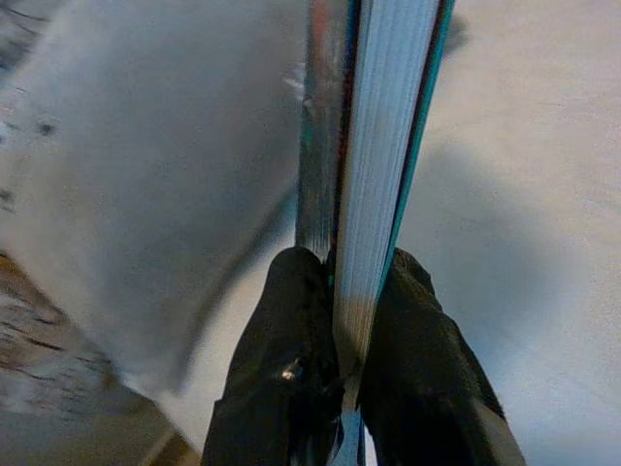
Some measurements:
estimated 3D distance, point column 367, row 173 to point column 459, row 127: 0.264 metres
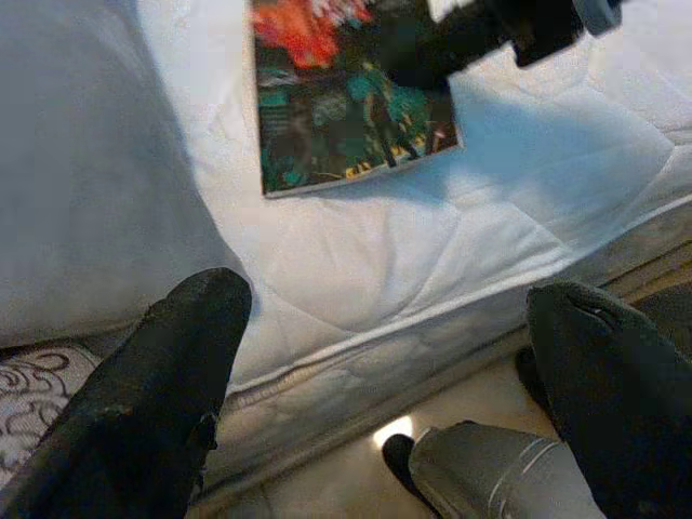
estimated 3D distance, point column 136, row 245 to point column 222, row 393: 0.133 metres
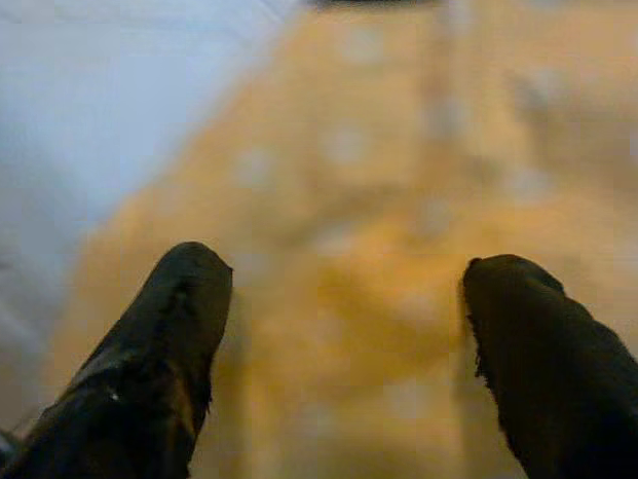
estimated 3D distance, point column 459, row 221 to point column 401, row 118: 0.032 metres
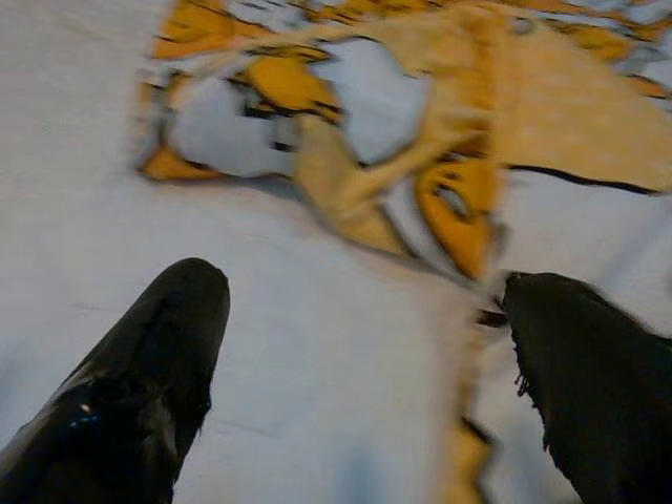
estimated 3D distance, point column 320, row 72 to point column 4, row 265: 0.260 metres
